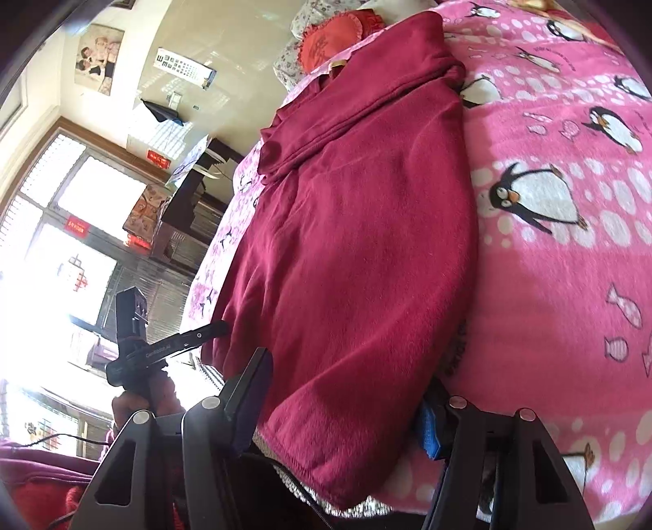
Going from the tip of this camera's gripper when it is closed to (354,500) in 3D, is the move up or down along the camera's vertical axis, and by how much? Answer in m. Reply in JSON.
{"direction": "down", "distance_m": 0.055}

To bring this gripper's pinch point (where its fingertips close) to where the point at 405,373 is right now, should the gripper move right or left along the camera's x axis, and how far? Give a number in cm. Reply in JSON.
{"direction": "right", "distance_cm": 3.0}

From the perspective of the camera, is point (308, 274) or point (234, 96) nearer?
point (308, 274)

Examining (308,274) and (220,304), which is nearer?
(308,274)

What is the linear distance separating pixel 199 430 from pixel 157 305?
2.614 meters

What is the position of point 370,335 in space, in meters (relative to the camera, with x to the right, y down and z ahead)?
(0.024, 0.026, 0.138)

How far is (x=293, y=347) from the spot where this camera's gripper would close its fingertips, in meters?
0.065

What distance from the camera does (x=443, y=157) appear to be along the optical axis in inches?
5.38

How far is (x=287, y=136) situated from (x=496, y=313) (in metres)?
0.411

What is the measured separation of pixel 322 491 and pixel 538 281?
0.131m

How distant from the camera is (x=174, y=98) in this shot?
3.962 ft

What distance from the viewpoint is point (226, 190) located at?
2215mm

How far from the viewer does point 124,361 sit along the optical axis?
210 mm

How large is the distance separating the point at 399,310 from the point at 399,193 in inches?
3.40

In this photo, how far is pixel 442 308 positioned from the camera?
103 mm

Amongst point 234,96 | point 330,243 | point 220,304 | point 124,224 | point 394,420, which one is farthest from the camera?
point 124,224

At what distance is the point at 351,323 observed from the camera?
155 millimetres

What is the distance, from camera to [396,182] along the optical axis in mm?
167

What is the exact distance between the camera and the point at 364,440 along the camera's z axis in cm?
8.7

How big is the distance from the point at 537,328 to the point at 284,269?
0.214 metres

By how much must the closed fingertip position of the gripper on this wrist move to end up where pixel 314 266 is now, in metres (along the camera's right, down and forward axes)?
(-0.012, -0.055, 0.078)

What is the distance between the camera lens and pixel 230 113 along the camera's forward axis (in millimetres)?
1387

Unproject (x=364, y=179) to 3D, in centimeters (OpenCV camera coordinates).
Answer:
(3.1, -9.3, 19.7)

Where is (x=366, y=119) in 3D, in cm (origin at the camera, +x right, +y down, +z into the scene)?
(4.4, -19.8, 24.2)

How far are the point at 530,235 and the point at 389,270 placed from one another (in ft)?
0.278

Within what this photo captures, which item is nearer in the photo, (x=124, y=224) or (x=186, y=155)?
(x=124, y=224)

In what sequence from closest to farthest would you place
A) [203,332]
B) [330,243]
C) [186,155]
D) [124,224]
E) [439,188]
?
[439,188] → [330,243] → [203,332] → [124,224] → [186,155]
